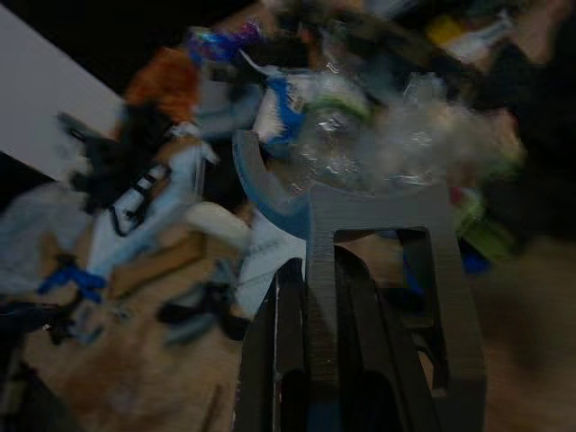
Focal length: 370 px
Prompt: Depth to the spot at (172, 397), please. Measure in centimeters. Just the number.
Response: 28.1

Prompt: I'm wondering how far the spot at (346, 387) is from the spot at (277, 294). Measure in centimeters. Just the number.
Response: 2.4

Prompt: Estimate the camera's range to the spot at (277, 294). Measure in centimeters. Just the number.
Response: 8.4

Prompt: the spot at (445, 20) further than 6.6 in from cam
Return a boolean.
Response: True

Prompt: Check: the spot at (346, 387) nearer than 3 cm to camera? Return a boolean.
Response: False

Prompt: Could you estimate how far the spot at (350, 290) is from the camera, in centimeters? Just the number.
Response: 8.2

